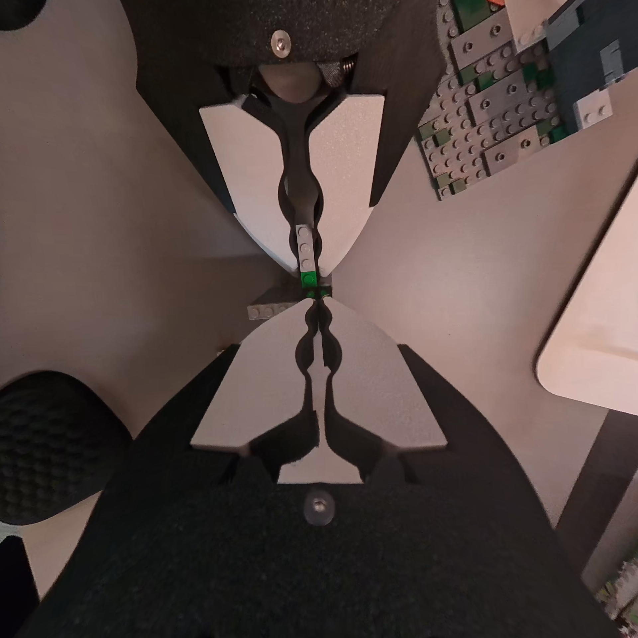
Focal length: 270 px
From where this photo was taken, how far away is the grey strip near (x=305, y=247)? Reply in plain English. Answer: The range from the camera to the grey strip near (x=305, y=247) is 139 millimetres.
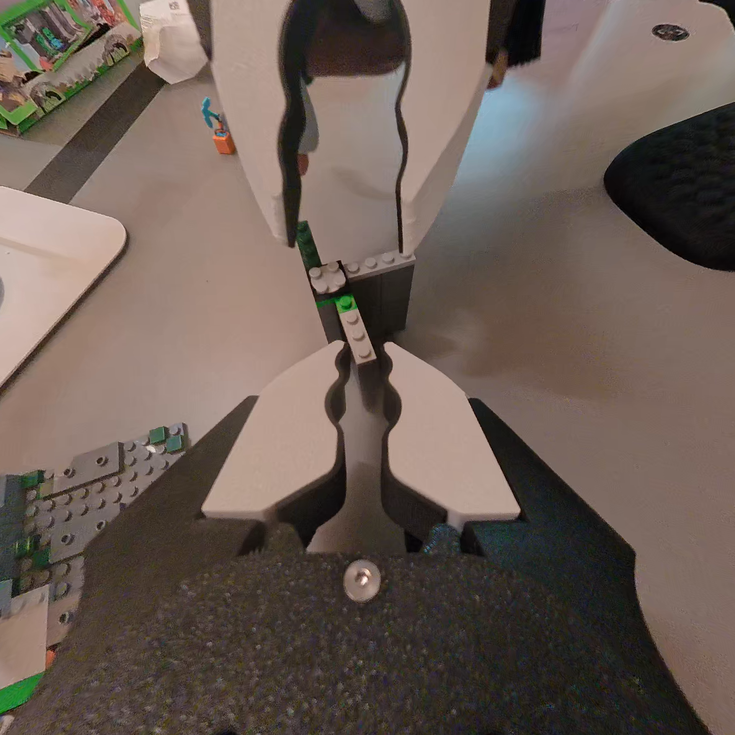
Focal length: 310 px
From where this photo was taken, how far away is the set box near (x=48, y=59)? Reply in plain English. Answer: The range from the camera to the set box near (x=48, y=59) is 290 millimetres.
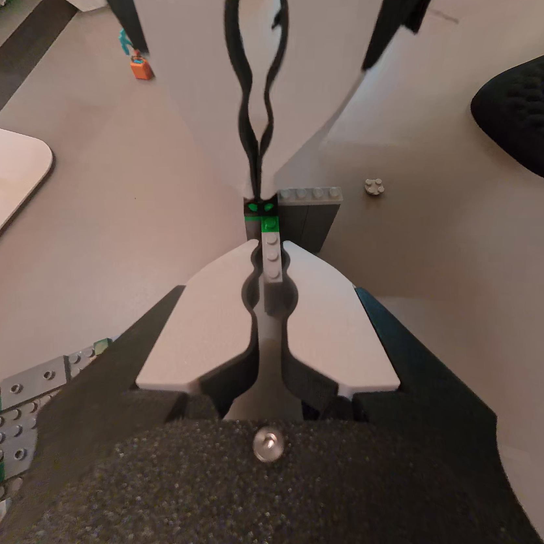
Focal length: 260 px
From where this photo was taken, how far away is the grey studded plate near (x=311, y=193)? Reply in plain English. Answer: The range from the camera to the grey studded plate near (x=311, y=193) is 129 millimetres.
